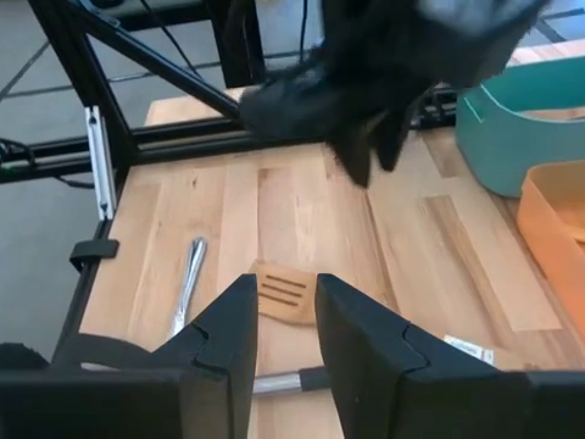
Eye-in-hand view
Q1. From the camera, how far is the spot at pixel (349, 20)? Reply in plain English.
A1. Around 22.2 centimetres.

Q2. Kindly provide the distance between the spot at pixel (296, 199) and the spot at pixel (18, 276). Reply in plain English.
A2. I get 152.8 centimetres.

Q3. The spot at pixel (191, 74) is less than 110 centimetres from camera, true? Return a boolean.
A3. true

Q4. Hey, which is nearer the camera, the spot at pixel (296, 199) or the spot at pixel (334, 27)? Reply in plain English.
A4. the spot at pixel (334, 27)

Q5. Please tell me the depth of the spot at pixel (368, 368) as seen from the camera. Reply in plain English.
A5. Estimated at 7.2 centimetres.

Q6. How far is it from the spot at pixel (334, 27) over to the spot at pixel (191, 74)? Reply in plain English.
A6. About 32.0 centimetres.

Q7. If I'm looking through this camera, how far away is the spot at pixel (18, 276)? Reply in plain English.
A7. I'd say 150.8 centimetres.

